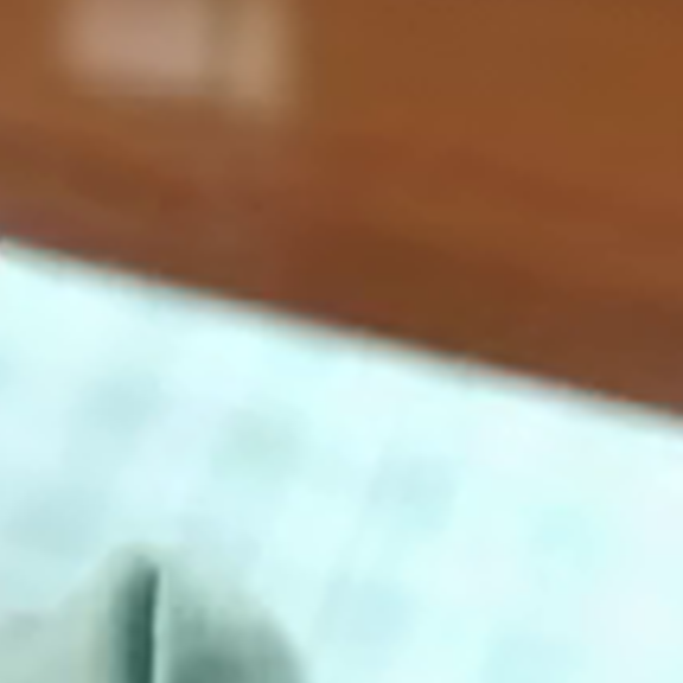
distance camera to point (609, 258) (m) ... 0.773
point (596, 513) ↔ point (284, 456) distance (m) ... 0.154
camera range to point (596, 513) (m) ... 0.721
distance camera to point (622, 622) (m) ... 0.687
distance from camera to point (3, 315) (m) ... 0.780
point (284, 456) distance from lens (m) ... 0.736
